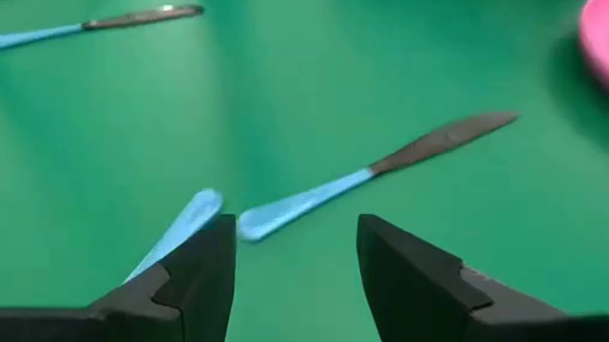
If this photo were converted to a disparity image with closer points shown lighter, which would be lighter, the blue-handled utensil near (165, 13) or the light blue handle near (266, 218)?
the light blue handle

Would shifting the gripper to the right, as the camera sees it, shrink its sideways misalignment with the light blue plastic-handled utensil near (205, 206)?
no

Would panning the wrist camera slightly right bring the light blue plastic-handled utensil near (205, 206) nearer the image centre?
no

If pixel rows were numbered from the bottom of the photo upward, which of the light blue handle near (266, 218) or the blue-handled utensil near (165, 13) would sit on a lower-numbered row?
the light blue handle

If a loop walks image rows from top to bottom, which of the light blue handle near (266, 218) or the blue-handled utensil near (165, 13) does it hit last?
the light blue handle

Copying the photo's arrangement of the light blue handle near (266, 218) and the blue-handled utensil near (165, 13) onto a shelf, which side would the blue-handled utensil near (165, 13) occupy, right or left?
left

